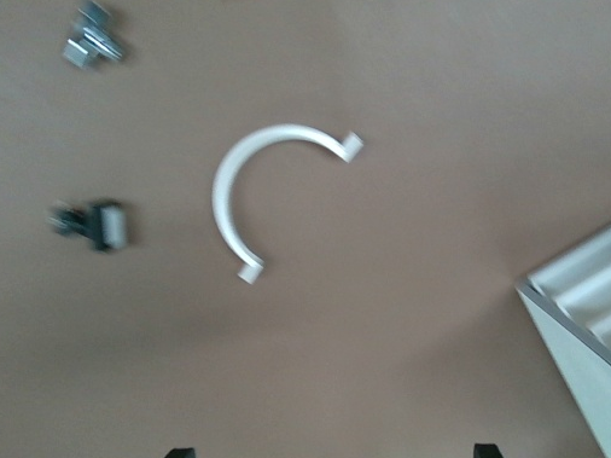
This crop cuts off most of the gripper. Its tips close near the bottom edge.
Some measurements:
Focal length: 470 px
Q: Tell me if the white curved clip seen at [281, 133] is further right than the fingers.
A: no
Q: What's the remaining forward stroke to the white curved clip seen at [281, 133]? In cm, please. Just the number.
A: 33.9
